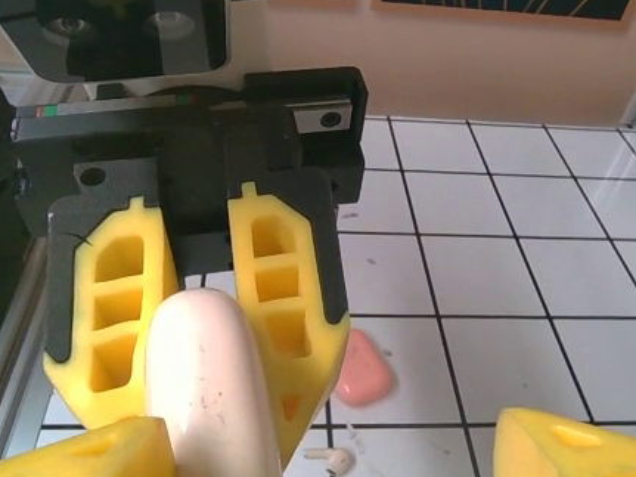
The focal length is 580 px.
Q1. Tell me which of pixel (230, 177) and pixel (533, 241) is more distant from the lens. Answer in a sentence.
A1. Comparing pixel (533, 241) and pixel (230, 177), the more distant object is pixel (533, 241).

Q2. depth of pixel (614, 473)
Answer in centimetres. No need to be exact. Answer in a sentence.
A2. From the viewpoint of this photo, pixel (614, 473) is 7 cm away.

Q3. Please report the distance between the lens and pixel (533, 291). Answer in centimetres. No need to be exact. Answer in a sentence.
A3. The depth of pixel (533, 291) is 53 cm.

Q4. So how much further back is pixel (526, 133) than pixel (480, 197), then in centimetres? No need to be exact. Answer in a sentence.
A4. The depth of pixel (526, 133) exceeds that of pixel (480, 197) by 10 cm.

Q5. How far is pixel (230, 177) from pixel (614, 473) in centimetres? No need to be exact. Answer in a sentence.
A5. The segment joining pixel (230, 177) and pixel (614, 473) has a length of 11 cm.

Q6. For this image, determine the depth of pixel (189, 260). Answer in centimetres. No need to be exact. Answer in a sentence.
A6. Seen from the camera, pixel (189, 260) lies at a depth of 17 cm.

